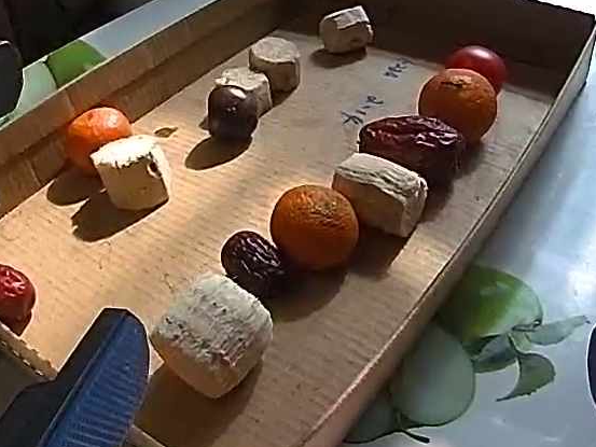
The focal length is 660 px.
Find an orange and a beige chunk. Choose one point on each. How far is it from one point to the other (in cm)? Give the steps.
Orange: at (313, 222), depth ~ 23.0 cm
Beige chunk: at (217, 329), depth ~ 18.9 cm
Gap in the image plane ~ 3.8 cm
Depth gap = 23.0 - 18.9 = 4.1 cm
Total distance = sqrt(gap in the image plane**2 + depth gap**2) = sqrt(3.8**2 + 4.1**2) = 5.6 cm
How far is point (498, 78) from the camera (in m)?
0.323
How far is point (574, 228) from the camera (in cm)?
26.1
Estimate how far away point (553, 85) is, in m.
0.346
